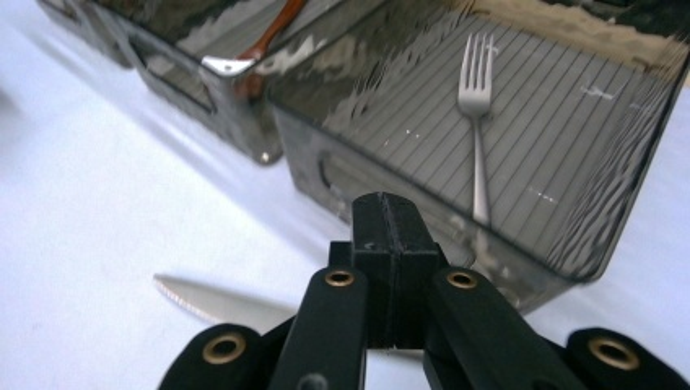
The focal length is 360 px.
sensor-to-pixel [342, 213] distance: 208 millimetres
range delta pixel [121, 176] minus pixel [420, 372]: 79 millimetres
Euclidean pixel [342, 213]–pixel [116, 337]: 139 millimetres
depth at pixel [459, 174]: 229 millimetres
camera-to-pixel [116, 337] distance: 188 millimetres
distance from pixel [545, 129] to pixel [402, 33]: 120 millimetres
